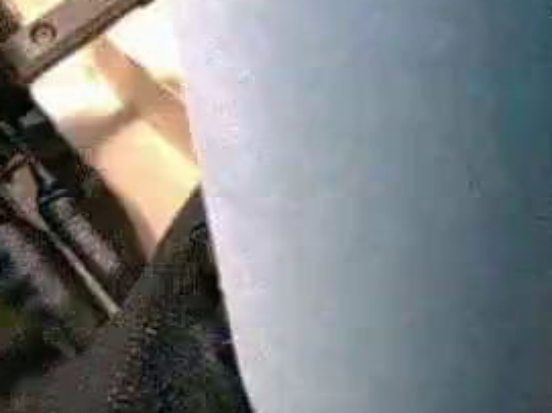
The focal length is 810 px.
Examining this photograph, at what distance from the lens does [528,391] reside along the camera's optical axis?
60 mm

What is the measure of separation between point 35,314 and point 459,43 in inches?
8.61

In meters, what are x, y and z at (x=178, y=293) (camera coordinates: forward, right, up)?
(0.086, -0.010, -0.009)

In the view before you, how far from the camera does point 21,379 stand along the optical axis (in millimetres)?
231

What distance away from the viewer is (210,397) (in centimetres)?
7.9

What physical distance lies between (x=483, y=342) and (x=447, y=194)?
0.046 ft

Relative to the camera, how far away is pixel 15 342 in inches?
9.45

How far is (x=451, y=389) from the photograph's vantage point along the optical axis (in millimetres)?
61

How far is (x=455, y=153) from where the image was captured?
0.150 ft

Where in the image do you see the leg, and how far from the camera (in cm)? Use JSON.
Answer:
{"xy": [473, 51], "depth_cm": 4.1}

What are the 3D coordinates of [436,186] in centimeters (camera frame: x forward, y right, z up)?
(4.8, 1.0, 0.1)

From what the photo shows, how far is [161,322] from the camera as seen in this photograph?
0.270 ft

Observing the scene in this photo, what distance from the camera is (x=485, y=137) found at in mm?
45
